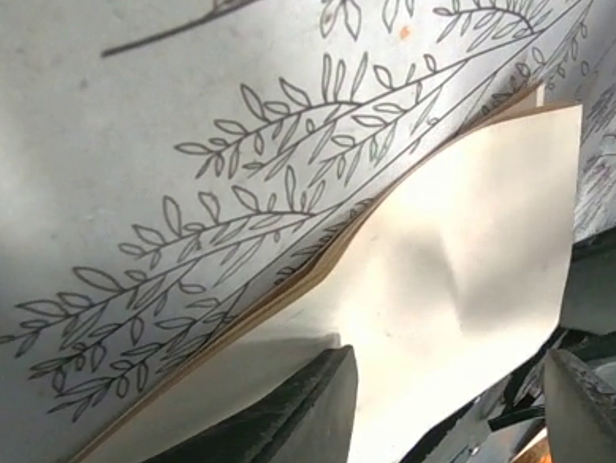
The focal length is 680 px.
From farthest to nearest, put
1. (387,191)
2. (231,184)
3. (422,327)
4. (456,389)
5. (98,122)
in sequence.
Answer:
(456,389)
(422,327)
(387,191)
(231,184)
(98,122)

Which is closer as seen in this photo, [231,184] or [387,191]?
[231,184]

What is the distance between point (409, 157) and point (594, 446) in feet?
0.20

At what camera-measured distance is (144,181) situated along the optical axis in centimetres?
7.9

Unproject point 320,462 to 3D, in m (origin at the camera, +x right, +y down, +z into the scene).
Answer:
(0.002, 0.038, 0.112)

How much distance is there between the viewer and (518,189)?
0.15 metres

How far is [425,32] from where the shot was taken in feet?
0.33

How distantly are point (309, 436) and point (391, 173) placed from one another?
4.7cm

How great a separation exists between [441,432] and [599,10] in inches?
9.13

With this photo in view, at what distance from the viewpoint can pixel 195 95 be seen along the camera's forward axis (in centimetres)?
7.7

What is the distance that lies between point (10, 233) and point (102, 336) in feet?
0.07

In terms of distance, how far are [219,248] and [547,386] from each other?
0.07m

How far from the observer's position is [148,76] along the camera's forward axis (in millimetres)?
71

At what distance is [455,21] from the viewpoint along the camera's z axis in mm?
106

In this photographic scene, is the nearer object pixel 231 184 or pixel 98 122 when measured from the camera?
pixel 98 122

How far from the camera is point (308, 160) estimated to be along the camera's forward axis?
10.0cm

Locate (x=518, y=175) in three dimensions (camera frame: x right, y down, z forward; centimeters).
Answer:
(4.8, -1.3, 15.2)

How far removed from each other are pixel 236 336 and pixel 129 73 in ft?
0.17

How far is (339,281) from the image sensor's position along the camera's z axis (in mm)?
124

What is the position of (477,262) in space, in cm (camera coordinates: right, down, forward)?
(4.1, 0.7, 16.1)

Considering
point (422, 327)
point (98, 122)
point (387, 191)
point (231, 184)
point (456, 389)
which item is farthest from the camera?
point (456, 389)

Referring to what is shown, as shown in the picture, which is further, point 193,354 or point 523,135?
point 523,135

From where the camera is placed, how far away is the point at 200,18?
0.234 feet
